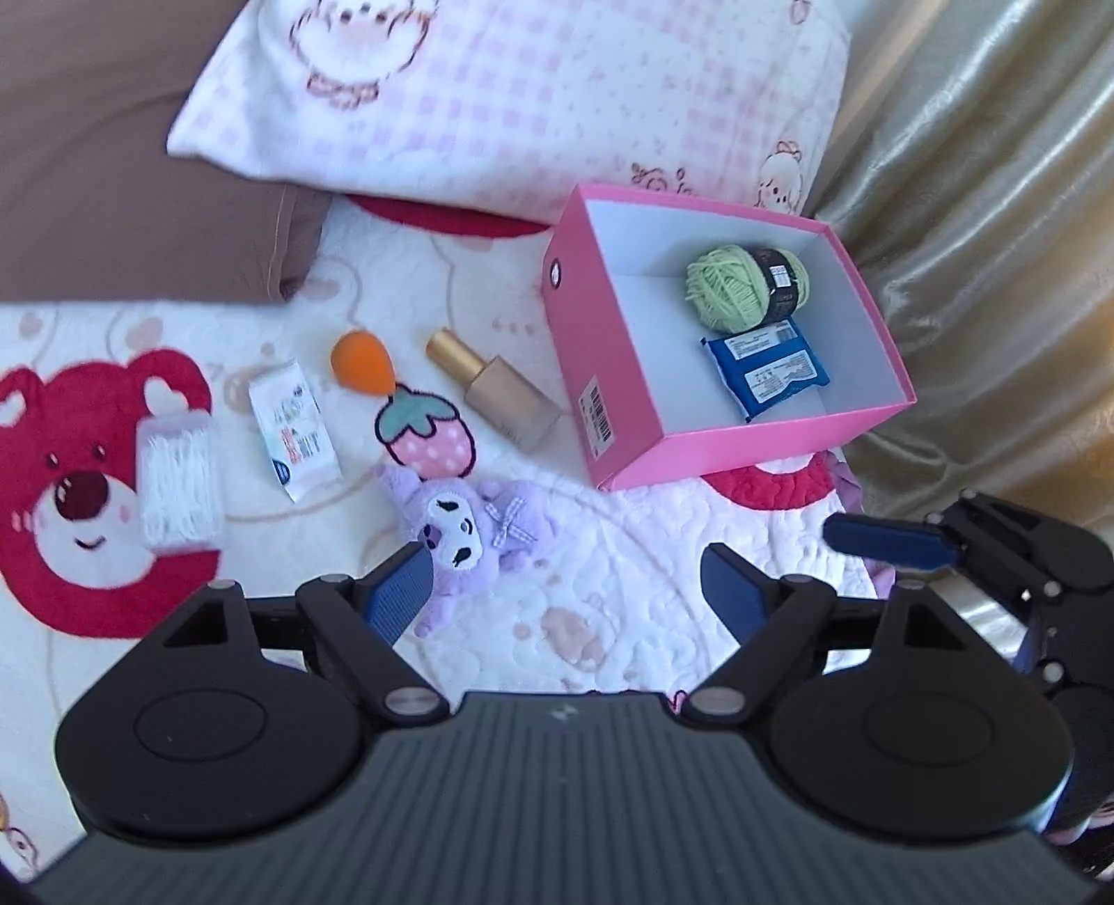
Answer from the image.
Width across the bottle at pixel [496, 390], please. About 1.6 inches, judging by the image.
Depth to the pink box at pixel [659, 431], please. 11.2 inches.
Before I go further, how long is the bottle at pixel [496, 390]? Approximately 4.3 inches.
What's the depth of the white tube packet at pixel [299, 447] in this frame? It's 12.1 inches away.
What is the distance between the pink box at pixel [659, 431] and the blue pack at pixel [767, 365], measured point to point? About 9.1 inches, straight-line.
